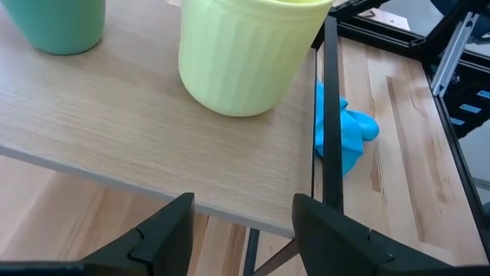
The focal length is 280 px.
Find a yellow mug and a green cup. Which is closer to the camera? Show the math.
Yellow mug: at (247, 37), depth ≈ 14.6 cm
Green cup: at (60, 24), depth ≈ 18.6 cm
Depths: 14.6 < 18.6
Closer: yellow mug
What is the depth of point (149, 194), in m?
0.17
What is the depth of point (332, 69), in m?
0.21
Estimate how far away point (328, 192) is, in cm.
14.6
